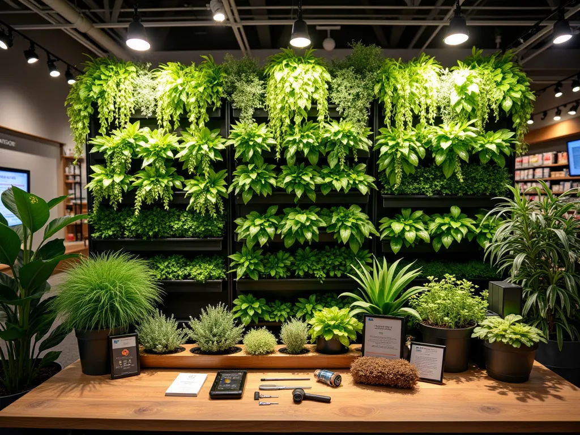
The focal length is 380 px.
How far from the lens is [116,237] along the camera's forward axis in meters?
3.44

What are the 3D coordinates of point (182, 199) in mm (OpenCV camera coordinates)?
(-971, -166, 3445)

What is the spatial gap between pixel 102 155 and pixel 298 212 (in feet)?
5.98

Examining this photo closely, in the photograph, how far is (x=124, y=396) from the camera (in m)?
2.07

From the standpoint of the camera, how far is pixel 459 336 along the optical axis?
2264mm

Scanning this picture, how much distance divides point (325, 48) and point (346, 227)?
4566 mm

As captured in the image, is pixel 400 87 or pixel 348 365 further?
pixel 400 87

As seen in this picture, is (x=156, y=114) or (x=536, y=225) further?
(x=156, y=114)

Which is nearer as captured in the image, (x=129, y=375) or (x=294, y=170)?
(x=129, y=375)

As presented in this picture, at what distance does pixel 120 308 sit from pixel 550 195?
10.2 ft

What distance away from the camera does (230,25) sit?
5492mm

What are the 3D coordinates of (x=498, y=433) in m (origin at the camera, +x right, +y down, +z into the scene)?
(1.00, 1.03, 1.83)

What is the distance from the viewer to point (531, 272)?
293 cm

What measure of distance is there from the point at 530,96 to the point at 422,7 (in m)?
2.92

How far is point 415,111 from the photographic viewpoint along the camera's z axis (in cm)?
327

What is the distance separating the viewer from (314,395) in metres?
2.03

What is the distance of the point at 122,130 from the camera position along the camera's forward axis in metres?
3.33

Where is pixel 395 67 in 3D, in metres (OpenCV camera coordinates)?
(0.90, -1.28, 3.27)

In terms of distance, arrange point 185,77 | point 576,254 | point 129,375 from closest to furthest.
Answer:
point 129,375 → point 576,254 → point 185,77

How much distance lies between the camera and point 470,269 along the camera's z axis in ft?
11.4

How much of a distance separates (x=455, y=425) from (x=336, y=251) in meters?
1.81

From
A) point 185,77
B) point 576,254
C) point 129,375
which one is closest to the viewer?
point 129,375

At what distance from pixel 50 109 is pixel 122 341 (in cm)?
690
